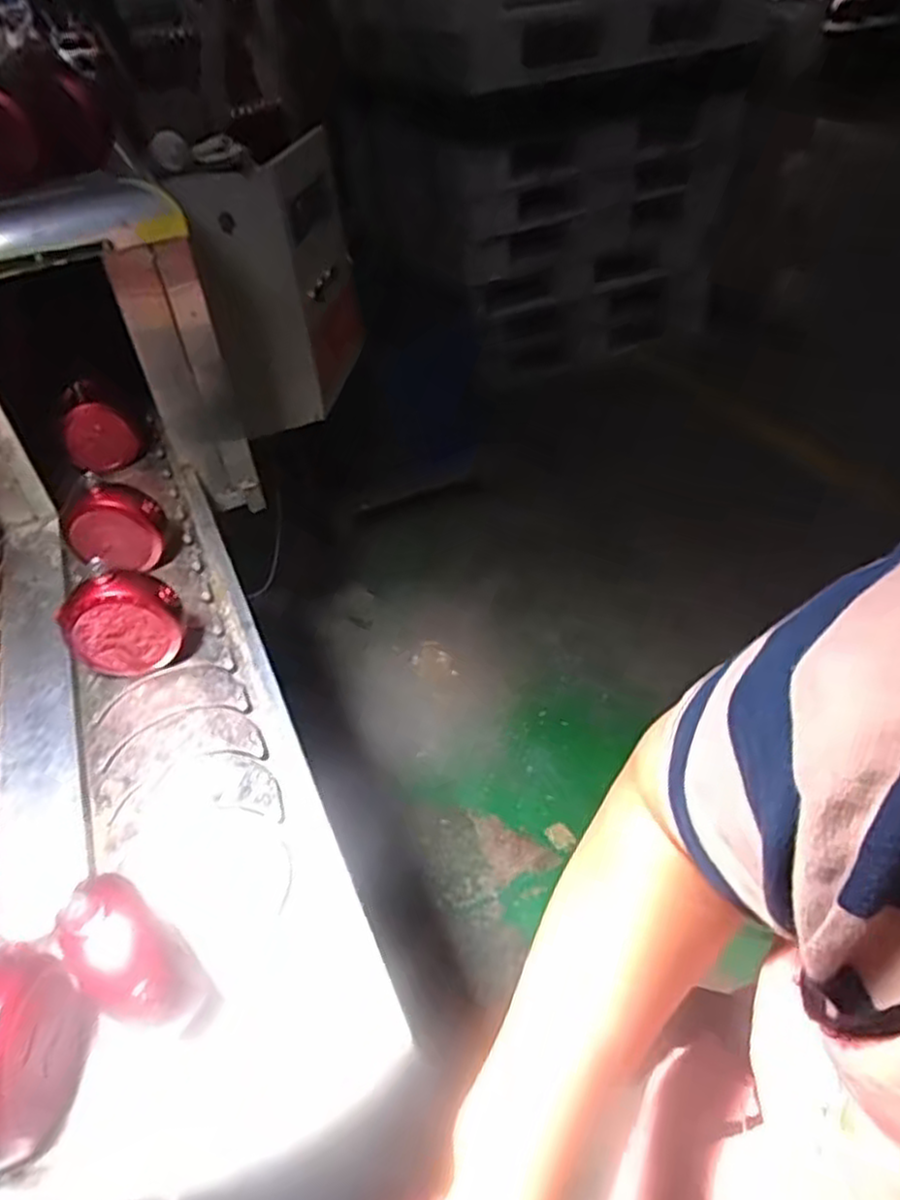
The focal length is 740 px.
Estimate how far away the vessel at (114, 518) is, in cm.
104.5
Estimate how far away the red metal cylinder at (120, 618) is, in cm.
91.0
